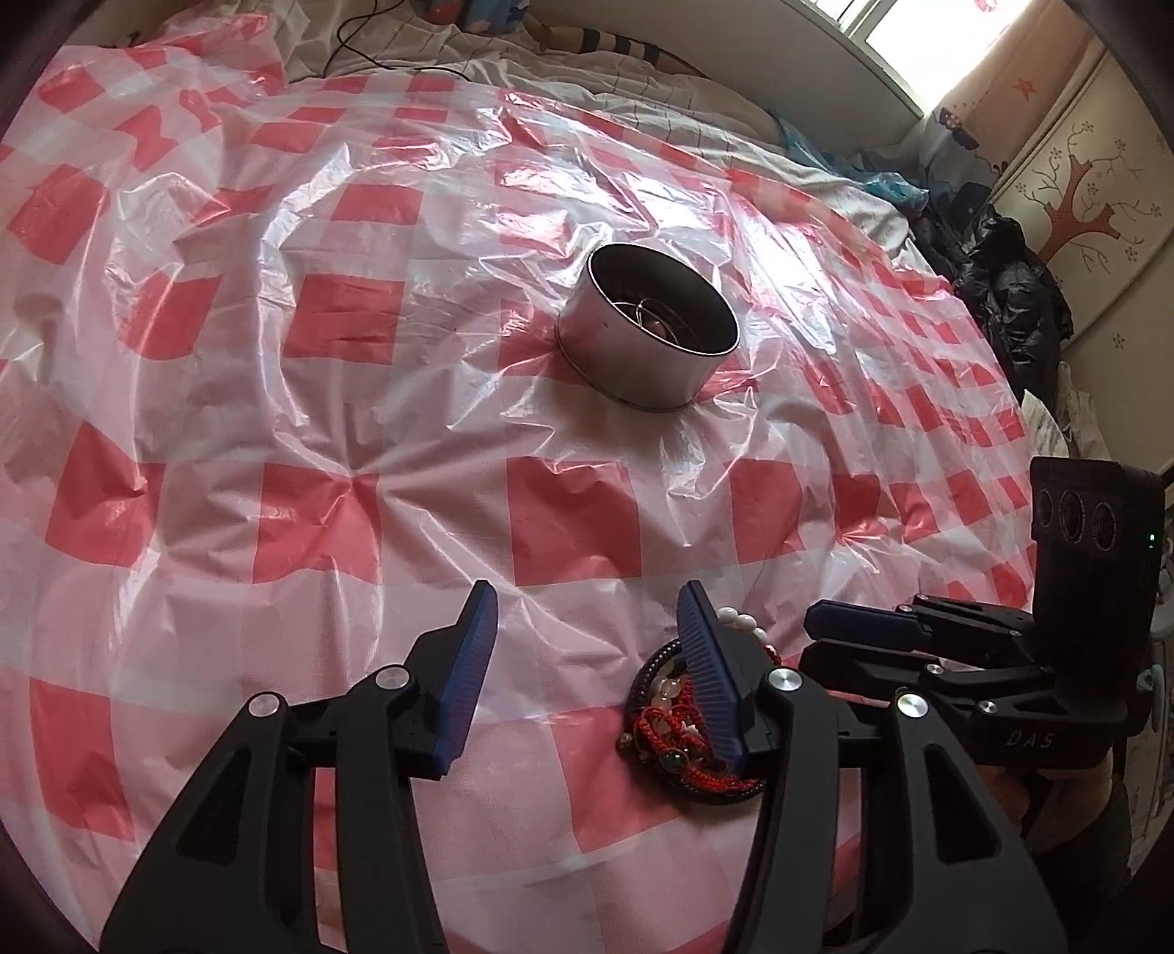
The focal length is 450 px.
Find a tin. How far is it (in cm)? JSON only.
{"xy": [646, 345], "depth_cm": 21.3}
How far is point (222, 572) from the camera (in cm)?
12.8
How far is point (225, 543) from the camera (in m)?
0.134
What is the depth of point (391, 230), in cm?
22.5
